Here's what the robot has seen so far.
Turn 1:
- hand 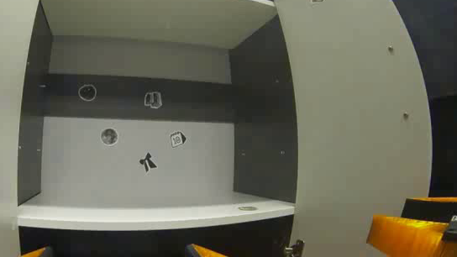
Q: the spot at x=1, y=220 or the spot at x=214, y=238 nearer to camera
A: the spot at x=1, y=220
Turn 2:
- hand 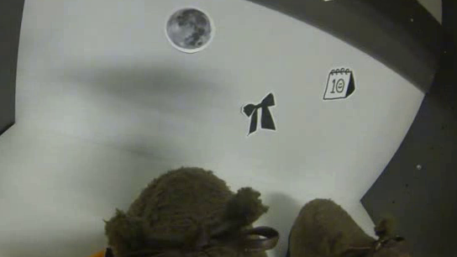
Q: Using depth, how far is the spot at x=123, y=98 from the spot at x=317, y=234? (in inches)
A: 8.7 inches
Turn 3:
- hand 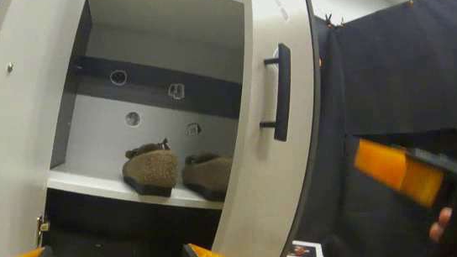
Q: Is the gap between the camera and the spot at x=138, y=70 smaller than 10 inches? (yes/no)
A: no
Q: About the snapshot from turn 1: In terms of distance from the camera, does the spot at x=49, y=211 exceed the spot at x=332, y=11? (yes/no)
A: no
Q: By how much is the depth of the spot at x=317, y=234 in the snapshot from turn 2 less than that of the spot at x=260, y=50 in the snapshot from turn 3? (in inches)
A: 7.9 inches
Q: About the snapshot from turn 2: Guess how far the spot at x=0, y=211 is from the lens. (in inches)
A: 5.2 inches
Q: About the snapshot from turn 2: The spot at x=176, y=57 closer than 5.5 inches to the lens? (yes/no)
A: no
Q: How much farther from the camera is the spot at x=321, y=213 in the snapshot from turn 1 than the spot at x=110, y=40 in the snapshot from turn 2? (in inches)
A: 7.5 inches
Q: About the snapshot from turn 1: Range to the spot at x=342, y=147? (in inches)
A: 15.2 inches
